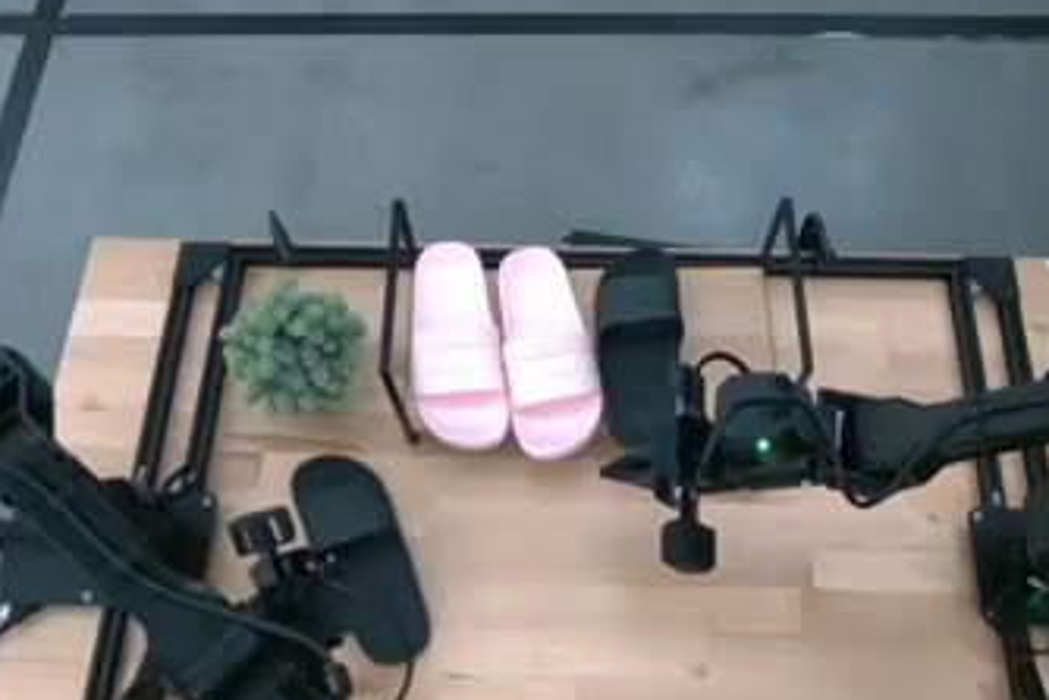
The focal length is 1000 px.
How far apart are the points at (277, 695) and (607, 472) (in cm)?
35.4
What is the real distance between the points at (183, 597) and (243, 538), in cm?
16.9
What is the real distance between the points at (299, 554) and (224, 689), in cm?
19.9
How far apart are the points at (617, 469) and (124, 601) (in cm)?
44.0
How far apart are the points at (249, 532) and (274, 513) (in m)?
0.029
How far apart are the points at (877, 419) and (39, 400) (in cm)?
62.8
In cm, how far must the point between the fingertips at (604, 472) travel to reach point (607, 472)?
1.0
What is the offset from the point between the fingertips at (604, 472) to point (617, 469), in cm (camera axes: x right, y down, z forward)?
1.1, -0.3, -1.1
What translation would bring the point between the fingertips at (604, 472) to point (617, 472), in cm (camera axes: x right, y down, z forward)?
1.1, -0.1, -1.7
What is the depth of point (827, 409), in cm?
81.9
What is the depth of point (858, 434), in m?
0.814
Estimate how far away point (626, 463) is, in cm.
92.8
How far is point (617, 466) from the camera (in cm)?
93.5
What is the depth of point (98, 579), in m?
0.670
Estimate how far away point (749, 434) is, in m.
0.776
